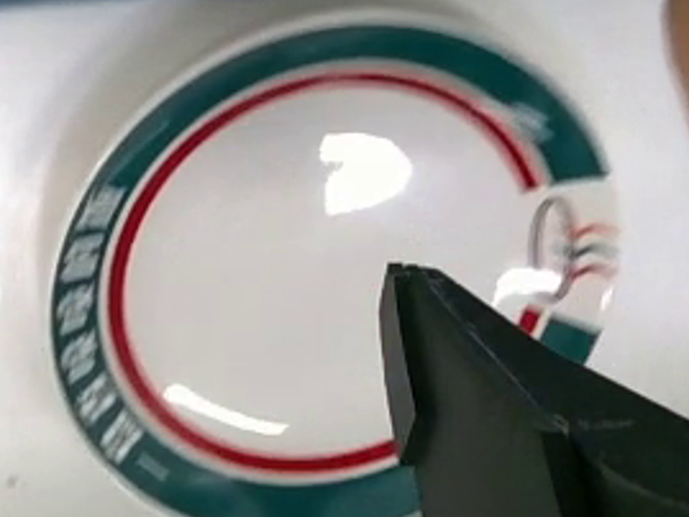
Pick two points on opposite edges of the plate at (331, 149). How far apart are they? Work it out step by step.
Physical size ≈ 19.3 cm
Opposite edges: (107, 466), (540, 78)
Size in pixels = √((540 - 107)² + (466 - 78)²) = 581 px
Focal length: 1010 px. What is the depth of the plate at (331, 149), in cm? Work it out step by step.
Distance from the camera = focal length · physical size / size in pixels = 1010 · 19.3 / 581 = 33.6 cm
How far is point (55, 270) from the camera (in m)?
0.312
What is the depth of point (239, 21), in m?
0.314
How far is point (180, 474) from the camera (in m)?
0.356
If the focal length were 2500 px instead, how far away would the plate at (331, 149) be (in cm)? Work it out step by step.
Distance from the camera = focal length · physical size / size in pixels = 2500 · 19.3 / 581 = 83.0 cm
